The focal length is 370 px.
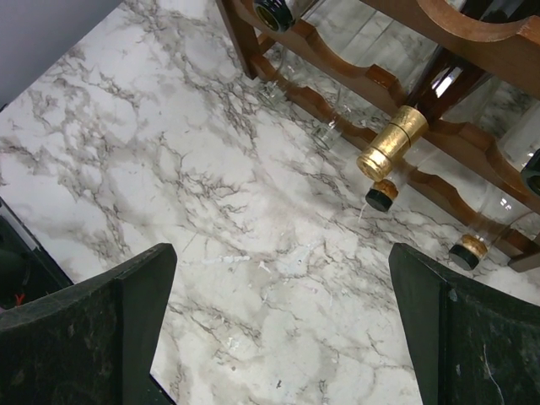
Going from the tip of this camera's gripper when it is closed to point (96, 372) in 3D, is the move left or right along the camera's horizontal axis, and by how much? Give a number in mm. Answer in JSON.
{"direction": "left", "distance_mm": 48}

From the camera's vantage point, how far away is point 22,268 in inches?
18.78

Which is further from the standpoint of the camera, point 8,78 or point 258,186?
point 8,78

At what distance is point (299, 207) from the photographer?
1.481 ft

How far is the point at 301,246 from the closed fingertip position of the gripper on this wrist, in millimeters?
289

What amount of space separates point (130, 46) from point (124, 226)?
296 mm

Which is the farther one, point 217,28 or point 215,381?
point 217,28

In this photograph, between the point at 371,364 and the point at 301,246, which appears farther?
the point at 301,246

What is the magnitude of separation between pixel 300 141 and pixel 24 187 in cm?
40.0

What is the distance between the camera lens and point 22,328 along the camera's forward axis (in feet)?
0.230

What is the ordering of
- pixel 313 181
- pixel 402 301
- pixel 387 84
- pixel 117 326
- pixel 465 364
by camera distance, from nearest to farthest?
1. pixel 465 364
2. pixel 117 326
3. pixel 402 301
4. pixel 387 84
5. pixel 313 181

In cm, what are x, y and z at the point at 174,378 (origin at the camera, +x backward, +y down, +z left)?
(-41.7, 19.8, 10.7)

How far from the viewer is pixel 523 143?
14.32 inches

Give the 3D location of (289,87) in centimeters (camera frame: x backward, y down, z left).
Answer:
(-47.6, -15.0, -2.6)

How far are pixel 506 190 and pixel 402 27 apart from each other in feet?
1.048

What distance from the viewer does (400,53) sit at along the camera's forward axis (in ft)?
1.612

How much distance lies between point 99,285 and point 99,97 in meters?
0.547

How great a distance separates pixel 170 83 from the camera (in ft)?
1.811

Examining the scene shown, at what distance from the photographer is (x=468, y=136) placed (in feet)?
0.924

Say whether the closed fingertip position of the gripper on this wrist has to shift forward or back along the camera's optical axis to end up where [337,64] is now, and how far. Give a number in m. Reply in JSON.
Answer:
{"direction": "forward", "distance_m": 0.203}

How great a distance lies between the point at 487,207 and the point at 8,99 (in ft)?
2.416

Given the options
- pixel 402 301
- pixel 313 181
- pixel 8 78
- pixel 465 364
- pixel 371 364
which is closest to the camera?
pixel 465 364

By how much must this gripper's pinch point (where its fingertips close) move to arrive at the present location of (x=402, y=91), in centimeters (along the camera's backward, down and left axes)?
(-16.7, -11.8, -11.2)

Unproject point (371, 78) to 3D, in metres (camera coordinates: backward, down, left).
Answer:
(-0.316, -0.109, -0.090)

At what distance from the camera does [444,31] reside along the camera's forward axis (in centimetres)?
21.7

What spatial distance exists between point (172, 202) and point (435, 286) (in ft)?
1.400

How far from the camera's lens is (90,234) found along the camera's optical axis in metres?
0.497
